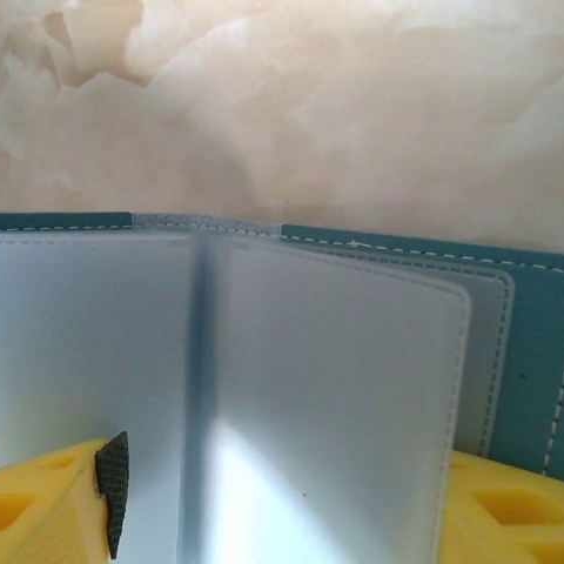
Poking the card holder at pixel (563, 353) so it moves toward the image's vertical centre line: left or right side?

right

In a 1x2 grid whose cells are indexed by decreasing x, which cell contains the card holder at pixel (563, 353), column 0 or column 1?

column 0

